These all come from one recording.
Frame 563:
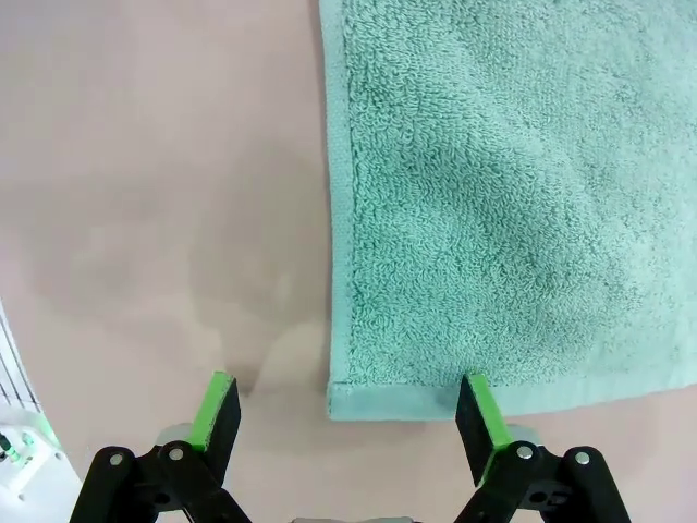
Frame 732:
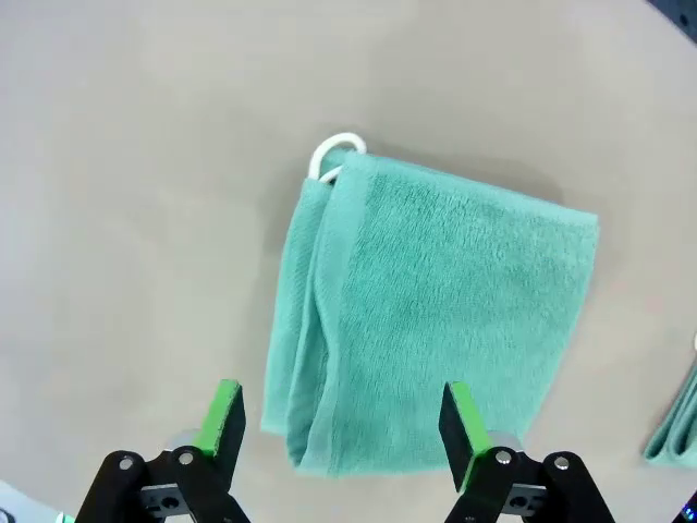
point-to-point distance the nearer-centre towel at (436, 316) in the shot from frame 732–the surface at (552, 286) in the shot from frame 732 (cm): 7.5
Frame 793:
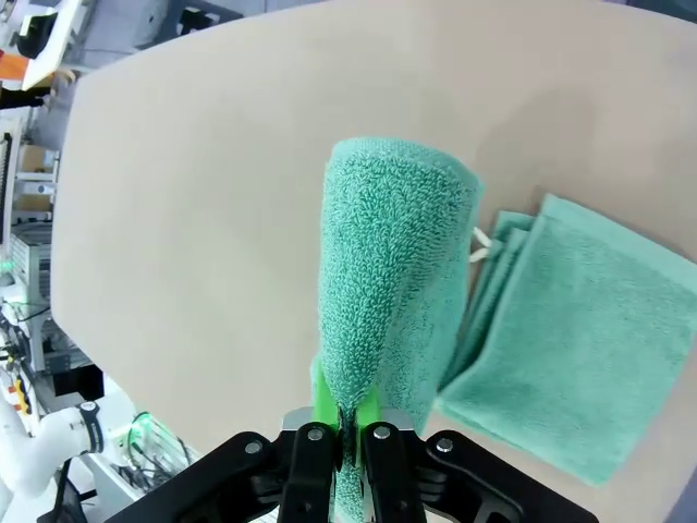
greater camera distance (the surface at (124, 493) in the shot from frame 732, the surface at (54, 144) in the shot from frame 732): surface at (54, 144) in the shot from frame 732
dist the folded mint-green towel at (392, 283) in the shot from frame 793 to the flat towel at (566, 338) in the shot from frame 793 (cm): 19.5
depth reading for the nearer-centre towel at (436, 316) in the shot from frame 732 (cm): 21.3
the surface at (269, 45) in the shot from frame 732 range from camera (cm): 18.1
